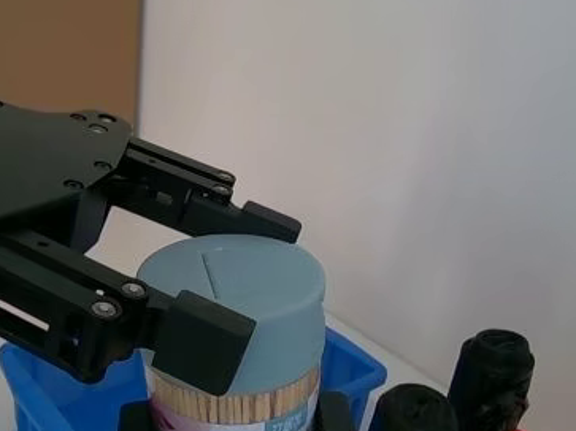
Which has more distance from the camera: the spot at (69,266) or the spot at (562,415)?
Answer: spot at (562,415)
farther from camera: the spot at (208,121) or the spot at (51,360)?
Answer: spot at (208,121)
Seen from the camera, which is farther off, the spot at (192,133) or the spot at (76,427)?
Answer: spot at (192,133)
